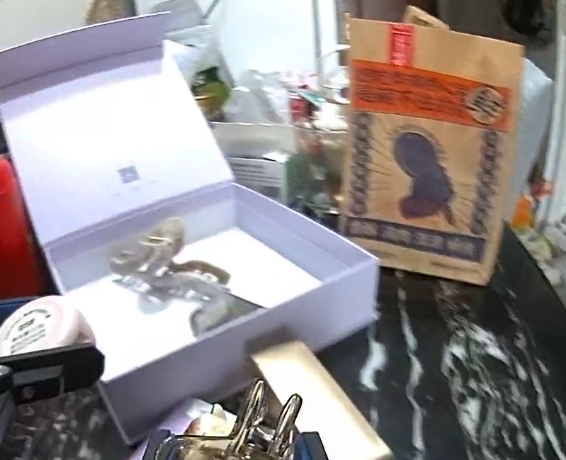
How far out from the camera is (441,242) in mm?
395

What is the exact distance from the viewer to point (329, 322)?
0.322 m

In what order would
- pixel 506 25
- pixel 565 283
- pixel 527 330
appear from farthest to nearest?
pixel 506 25, pixel 565 283, pixel 527 330

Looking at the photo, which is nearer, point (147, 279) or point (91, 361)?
point (91, 361)

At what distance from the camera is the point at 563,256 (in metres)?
1.718

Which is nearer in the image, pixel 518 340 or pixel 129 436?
pixel 129 436

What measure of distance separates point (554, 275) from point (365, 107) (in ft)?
5.652

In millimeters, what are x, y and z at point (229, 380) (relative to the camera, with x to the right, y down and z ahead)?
(-36, 102, 282)

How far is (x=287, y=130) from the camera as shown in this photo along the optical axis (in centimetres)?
52.5

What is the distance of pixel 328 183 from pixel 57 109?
348 millimetres

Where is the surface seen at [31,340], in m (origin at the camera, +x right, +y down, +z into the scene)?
(-0.103, 0.041, 0.153)

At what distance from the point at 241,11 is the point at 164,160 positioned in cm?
74.1

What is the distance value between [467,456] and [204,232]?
0.358m

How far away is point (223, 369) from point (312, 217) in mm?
294

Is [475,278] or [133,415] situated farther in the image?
[475,278]

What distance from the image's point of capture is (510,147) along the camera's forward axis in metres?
0.341

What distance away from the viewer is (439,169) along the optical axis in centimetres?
37.1

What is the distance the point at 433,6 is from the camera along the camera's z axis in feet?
11.108

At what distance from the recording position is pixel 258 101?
0.598 metres

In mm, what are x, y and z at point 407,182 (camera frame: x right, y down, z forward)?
(113, -46, 386)

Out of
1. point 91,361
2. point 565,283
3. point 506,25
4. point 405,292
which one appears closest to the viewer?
point 91,361

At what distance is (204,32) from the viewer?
667 millimetres

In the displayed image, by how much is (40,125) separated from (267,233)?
0.927 feet
